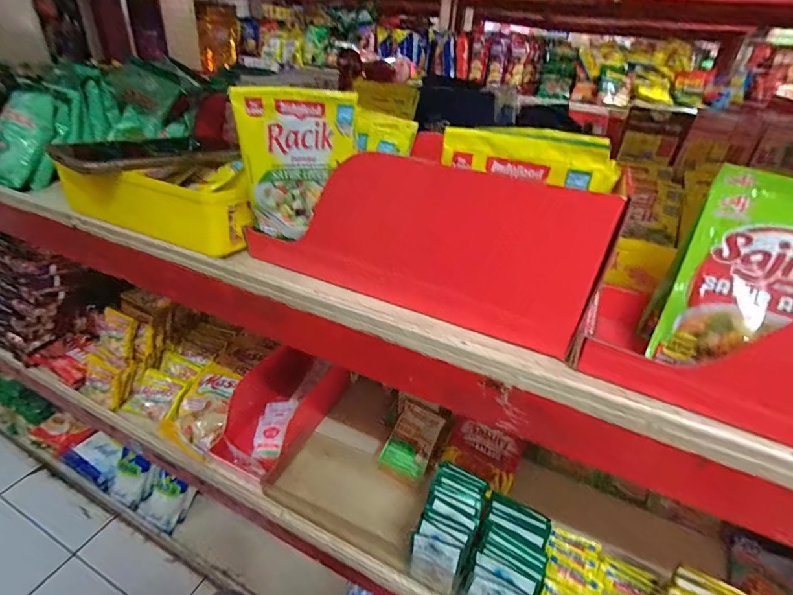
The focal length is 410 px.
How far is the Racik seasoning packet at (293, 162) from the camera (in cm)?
33.9
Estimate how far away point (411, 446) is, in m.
0.674
